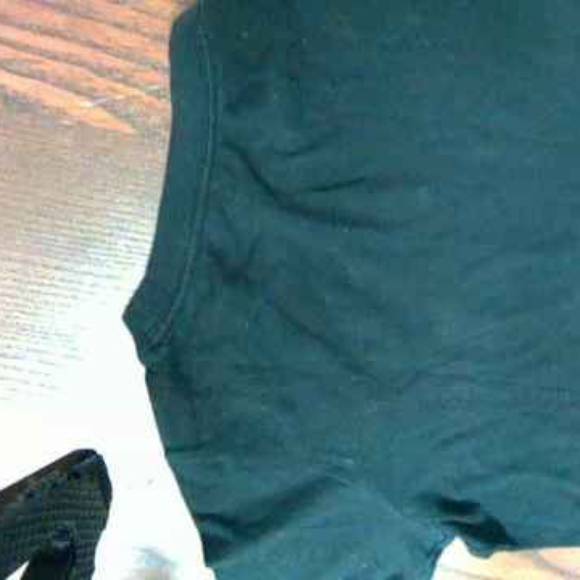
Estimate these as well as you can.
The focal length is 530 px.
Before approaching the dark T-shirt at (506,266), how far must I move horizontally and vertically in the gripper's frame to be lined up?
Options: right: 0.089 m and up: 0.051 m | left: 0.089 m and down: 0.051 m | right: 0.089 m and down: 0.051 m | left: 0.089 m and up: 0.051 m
right: 0.089 m and down: 0.051 m
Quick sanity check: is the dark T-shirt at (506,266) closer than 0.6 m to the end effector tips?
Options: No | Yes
Yes
